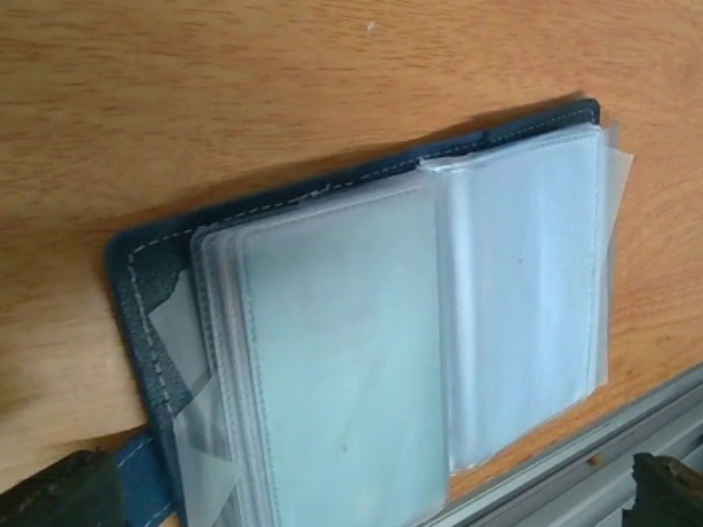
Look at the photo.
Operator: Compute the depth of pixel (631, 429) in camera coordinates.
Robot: 12.2 inches
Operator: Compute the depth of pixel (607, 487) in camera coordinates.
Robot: 11.0 inches
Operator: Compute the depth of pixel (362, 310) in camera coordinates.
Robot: 5.6 inches
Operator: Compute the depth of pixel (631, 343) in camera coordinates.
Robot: 10.4 inches
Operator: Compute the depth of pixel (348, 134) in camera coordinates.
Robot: 5.7 inches
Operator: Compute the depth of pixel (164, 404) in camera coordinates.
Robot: 4.9 inches
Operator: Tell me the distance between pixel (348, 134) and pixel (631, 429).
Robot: 9.7 inches
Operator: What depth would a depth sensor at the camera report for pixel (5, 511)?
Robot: 2.9 inches
